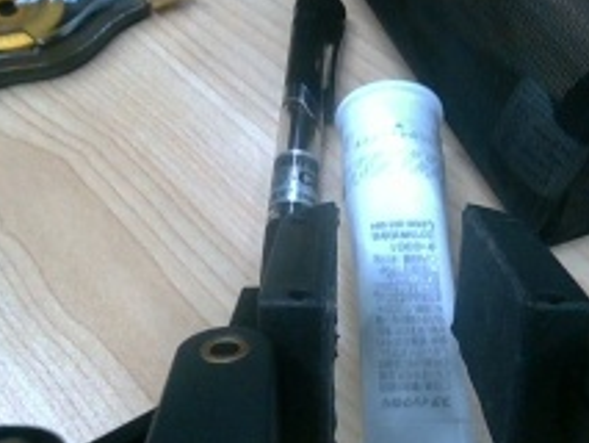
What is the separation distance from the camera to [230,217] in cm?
15.3

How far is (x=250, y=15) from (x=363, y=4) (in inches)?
1.44

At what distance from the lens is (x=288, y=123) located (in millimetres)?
156

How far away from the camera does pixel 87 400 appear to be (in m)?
0.129

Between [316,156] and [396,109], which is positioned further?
[316,156]

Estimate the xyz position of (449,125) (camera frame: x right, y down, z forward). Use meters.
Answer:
(0.042, -0.026, 0.161)

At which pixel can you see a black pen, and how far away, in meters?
[305,106], 0.158 meters

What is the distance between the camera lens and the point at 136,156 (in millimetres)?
165

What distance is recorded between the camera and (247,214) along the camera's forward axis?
0.501 ft

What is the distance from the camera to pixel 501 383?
0.078 m

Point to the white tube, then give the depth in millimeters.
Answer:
(399,300), 98 millimeters

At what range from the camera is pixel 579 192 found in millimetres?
120

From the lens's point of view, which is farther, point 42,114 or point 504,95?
point 42,114

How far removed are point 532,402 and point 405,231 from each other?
1.52 inches

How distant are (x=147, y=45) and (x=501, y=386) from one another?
15.2 cm

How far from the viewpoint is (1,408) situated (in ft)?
0.425

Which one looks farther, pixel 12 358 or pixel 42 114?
pixel 42 114

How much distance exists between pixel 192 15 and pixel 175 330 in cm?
10.7

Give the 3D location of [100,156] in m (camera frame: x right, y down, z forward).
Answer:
(-0.051, -0.017, 0.165)
